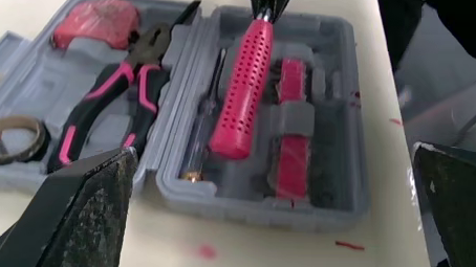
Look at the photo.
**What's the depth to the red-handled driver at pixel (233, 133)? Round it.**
22 cm

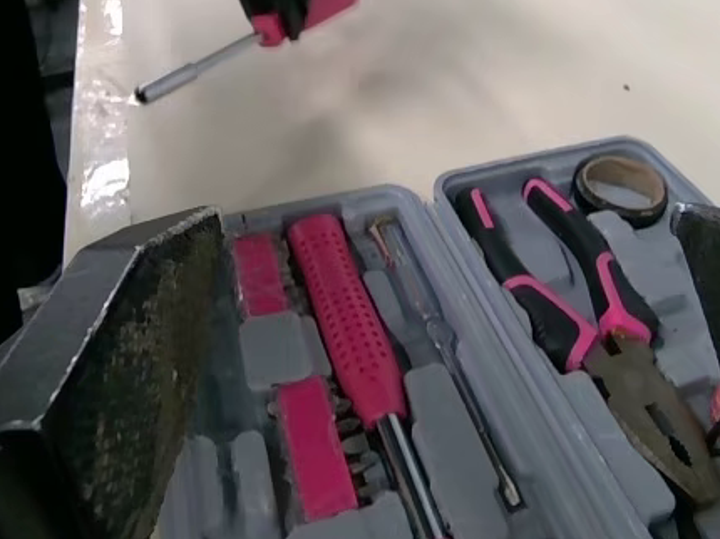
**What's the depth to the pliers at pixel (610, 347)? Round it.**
24 cm

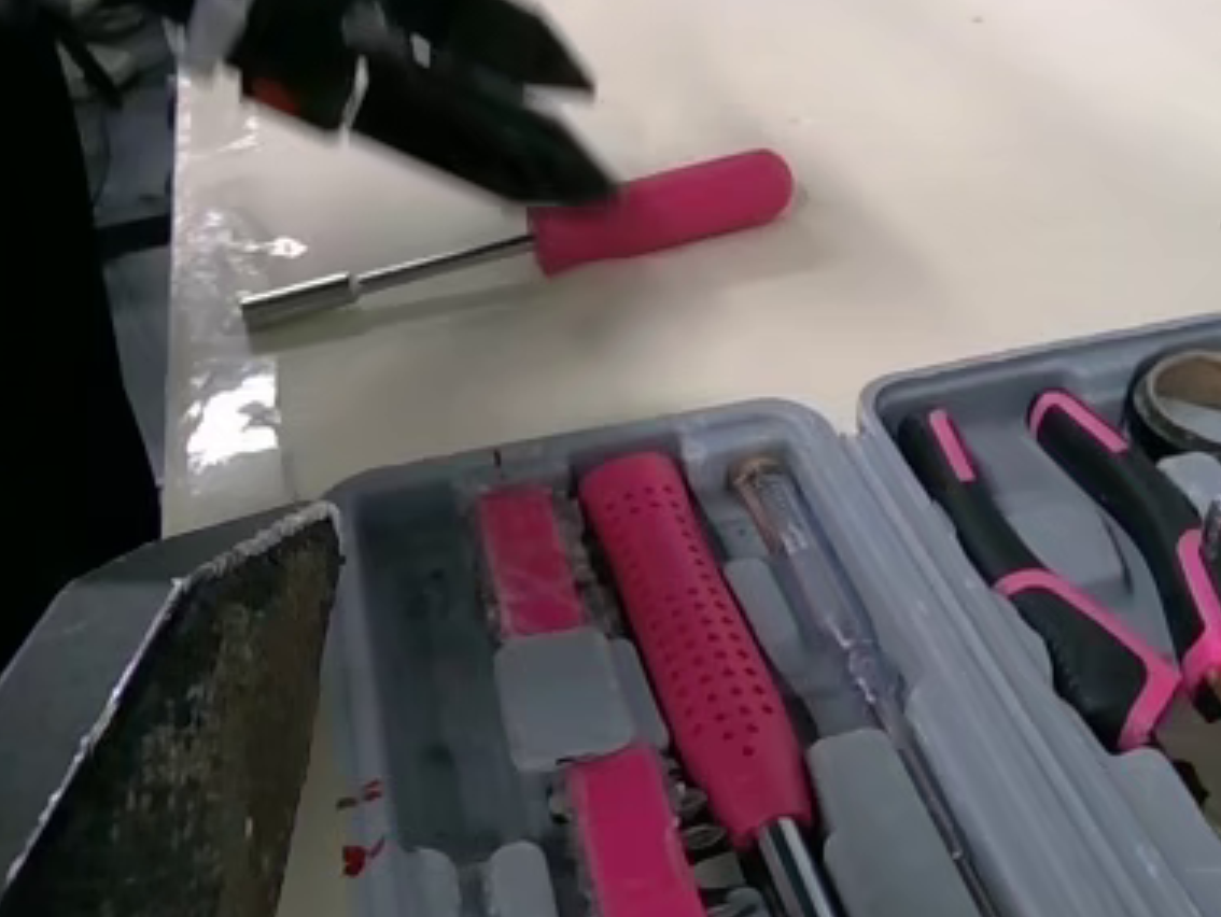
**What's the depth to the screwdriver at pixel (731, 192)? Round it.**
39 cm

